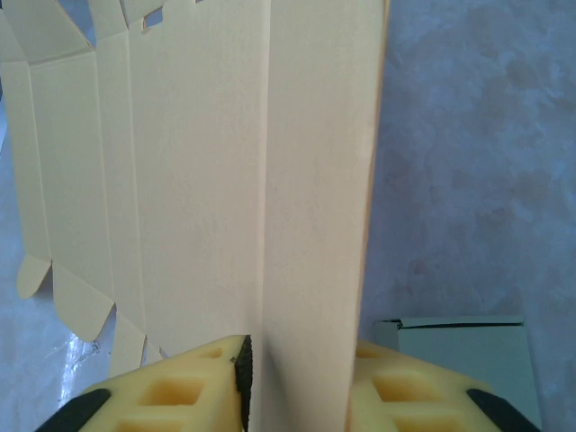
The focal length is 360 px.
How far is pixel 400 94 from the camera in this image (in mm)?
358

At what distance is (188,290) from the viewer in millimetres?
133

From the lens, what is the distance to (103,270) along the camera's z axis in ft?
0.664

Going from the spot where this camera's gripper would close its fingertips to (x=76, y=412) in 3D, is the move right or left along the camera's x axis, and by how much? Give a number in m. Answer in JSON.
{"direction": "left", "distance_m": 0.035}

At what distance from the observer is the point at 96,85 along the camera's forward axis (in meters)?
0.168

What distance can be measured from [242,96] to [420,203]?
0.276m

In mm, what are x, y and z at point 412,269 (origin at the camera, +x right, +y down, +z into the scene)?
(111, 45, 317)

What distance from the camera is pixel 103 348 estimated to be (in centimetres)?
27.6

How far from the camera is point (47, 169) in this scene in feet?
0.761

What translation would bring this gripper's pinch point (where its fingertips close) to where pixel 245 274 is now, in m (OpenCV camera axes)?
(-0.013, -0.020, 0.010)

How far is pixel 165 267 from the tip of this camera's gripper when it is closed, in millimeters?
75

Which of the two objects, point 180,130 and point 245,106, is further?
point 180,130

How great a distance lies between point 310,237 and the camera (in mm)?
67

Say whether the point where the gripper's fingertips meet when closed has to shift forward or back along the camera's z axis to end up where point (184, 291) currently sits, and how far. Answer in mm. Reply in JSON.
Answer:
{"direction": "forward", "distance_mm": 42}

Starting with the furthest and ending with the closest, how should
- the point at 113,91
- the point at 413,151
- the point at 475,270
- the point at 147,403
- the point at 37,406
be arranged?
the point at 413,151 > the point at 475,270 > the point at 37,406 > the point at 113,91 > the point at 147,403

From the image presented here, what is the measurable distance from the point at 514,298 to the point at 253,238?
31.4cm

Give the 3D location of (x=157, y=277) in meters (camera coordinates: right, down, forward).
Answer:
(-0.056, 0.025, 0.152)

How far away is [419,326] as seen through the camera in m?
0.265

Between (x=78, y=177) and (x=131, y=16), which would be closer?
(x=131, y=16)

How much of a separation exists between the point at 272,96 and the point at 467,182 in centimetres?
31.9

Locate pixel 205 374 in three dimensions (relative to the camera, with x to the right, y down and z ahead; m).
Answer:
(-0.016, 0.031, 0.070)

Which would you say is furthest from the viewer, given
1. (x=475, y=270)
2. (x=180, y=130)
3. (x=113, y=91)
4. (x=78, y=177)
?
(x=475, y=270)

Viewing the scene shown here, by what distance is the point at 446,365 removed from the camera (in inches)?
10.22

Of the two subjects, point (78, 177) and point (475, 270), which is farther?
point (475, 270)

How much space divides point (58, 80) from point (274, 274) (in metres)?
0.197

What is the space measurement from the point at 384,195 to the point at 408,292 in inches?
3.56

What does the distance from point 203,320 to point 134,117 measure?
0.087 metres
